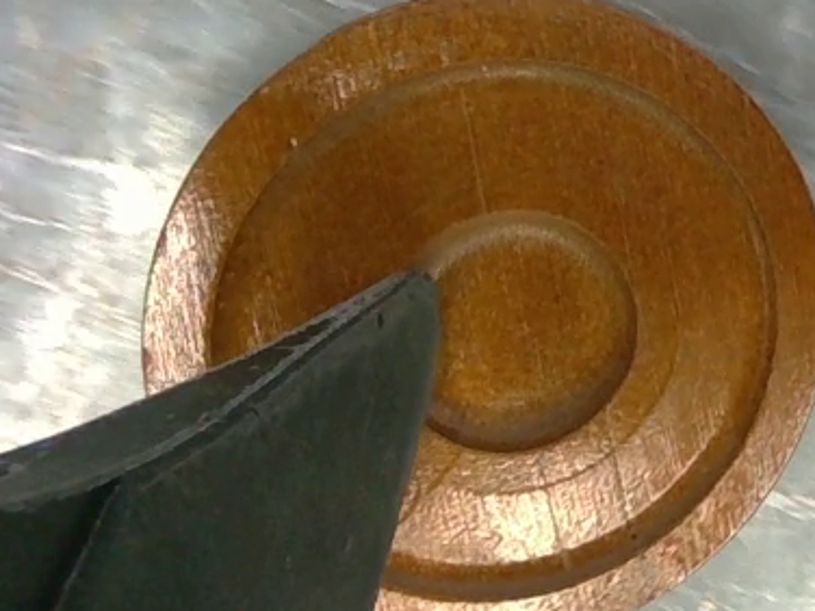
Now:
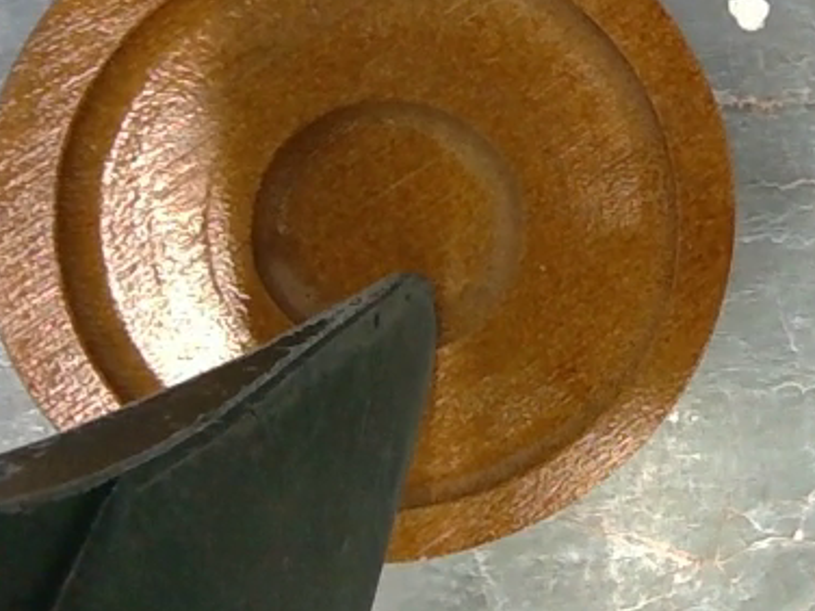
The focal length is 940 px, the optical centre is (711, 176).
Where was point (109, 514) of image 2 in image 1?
on the gripper
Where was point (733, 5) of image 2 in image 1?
out of view
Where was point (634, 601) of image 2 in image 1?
out of view
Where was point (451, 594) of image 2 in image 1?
out of view
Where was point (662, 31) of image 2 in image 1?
out of view
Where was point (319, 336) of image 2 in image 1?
on the gripper
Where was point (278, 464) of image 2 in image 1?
on the gripper
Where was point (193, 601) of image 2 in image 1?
on the gripper
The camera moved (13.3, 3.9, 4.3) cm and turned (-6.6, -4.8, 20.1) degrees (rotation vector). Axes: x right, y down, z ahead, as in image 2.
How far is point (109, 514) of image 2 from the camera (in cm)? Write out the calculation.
Match in image 1: it moves with the camera, so can't triangulate
Depth ≈ 6.8 cm
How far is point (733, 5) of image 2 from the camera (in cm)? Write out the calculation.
Match in image 1: out of view, so can't triangulate
Depth ≈ 16.4 cm
